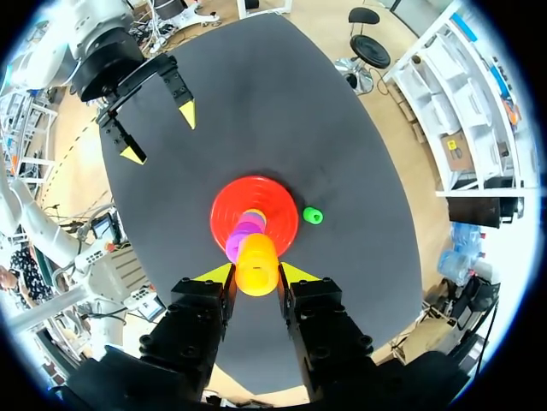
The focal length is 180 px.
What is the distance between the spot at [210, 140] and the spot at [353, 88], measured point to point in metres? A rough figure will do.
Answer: 1.30
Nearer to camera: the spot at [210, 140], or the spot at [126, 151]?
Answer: spot at [126, 151]
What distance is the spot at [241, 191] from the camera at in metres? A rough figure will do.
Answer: 0.33
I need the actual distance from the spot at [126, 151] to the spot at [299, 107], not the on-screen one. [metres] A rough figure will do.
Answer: 0.34
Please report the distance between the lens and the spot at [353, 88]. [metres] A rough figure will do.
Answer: 1.07
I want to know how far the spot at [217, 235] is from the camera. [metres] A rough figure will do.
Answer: 0.34
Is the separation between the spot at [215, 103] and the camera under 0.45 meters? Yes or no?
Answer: Yes
